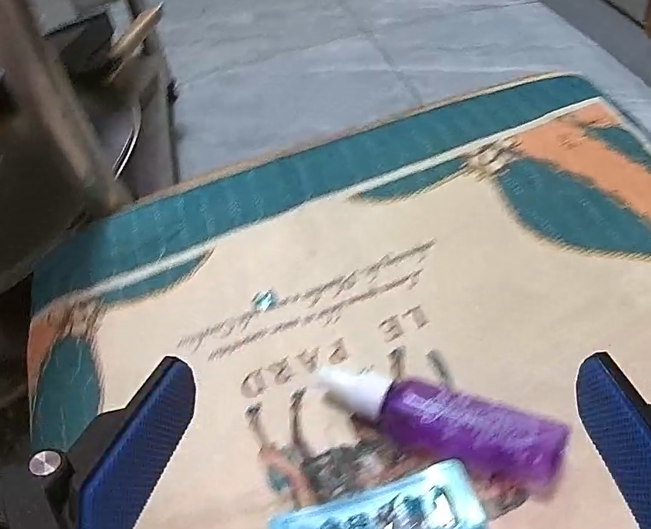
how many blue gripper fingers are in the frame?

Two fingers

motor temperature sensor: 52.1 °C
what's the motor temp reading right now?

The motor temperature reads 52.1 °C.

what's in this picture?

A gripper's view of a printed beige, green and orange surface with a purple bottle and a light blue packet on it, and grey floor tiles behind.

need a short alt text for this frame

A purple bottle with a white cap and a shiny light blue packet lie on a beige and green printed surface between two gripper fingers.

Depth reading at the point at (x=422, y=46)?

Roughly 0.863 m.

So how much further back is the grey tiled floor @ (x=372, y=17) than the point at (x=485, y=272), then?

Roughly 0.680 m.

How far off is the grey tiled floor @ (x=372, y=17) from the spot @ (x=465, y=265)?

Roughly 0.871 m.

